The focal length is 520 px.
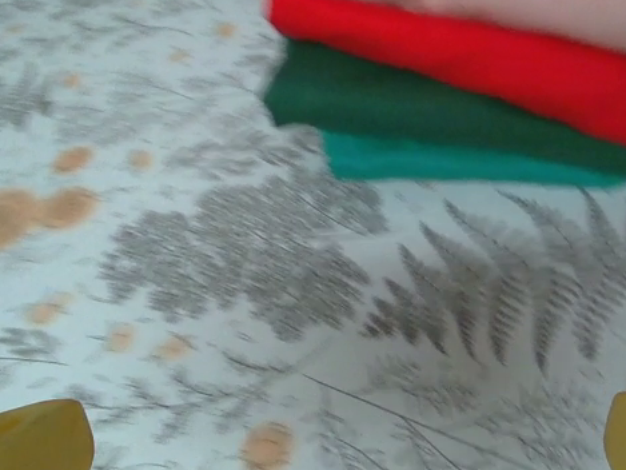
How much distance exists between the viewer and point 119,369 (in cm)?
25.3

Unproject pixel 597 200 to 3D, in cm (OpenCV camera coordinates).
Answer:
(15.2, -1.8, 26.8)

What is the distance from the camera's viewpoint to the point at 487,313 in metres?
0.243

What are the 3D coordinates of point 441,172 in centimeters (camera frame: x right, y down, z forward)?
(7.0, -3.4, 27.9)

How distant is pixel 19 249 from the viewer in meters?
0.300

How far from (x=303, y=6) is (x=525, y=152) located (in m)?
0.130

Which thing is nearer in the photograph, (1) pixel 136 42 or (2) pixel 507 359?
(2) pixel 507 359

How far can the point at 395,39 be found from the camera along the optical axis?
228mm

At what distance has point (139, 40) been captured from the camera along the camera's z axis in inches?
15.59

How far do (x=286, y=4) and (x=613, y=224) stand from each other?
196mm

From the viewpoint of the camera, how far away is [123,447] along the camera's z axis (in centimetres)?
23.2

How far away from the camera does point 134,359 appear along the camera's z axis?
10.02 inches

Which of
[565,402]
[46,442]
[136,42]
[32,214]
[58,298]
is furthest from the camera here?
[136,42]

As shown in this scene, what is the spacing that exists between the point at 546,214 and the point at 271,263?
0.483 feet

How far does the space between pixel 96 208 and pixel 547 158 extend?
0.251 metres

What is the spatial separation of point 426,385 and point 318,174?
134 mm

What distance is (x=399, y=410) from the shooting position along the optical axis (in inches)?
8.86

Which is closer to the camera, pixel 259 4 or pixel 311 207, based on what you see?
pixel 311 207

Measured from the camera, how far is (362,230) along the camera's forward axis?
27.8 centimetres

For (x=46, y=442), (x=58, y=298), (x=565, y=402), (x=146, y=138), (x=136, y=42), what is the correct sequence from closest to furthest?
1. (x=46, y=442)
2. (x=565, y=402)
3. (x=58, y=298)
4. (x=146, y=138)
5. (x=136, y=42)

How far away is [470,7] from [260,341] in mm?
179

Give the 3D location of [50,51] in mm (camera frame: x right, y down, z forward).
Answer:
(-200, -140, 403)

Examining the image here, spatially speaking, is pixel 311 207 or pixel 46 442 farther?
pixel 311 207
